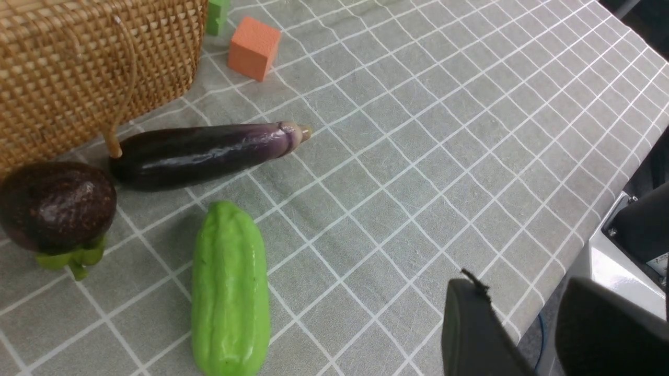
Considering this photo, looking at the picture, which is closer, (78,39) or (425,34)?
(78,39)

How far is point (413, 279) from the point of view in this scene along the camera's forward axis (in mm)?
396

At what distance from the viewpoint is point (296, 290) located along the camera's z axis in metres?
0.353

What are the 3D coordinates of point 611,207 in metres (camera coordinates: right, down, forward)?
(0.309, 0.015, 0.536)

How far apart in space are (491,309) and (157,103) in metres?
0.336

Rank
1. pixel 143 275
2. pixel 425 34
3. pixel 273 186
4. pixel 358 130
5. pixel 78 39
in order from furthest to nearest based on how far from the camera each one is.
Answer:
pixel 425 34
pixel 358 130
pixel 273 186
pixel 143 275
pixel 78 39

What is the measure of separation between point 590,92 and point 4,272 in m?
0.678

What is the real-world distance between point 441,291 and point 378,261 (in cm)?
6.0

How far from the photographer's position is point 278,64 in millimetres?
460

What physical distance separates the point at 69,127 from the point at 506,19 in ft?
1.892

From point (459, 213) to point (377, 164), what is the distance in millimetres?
91

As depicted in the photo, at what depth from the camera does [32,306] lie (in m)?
0.286

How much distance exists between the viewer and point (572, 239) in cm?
48.1

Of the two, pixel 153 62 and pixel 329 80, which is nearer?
pixel 153 62

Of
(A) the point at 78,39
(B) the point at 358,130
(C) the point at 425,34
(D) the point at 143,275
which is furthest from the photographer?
(C) the point at 425,34

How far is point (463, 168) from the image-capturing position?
0.481 meters

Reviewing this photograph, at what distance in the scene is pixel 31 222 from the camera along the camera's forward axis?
26.0 centimetres

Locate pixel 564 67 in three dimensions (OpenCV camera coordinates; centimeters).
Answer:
(31.3, -17.5, 65.5)

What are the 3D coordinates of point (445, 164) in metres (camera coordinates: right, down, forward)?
(0.108, -0.030, 0.477)

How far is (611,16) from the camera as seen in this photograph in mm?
799

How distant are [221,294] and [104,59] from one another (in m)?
0.164

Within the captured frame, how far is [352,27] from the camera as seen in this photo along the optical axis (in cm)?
53.3

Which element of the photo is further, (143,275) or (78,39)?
(143,275)
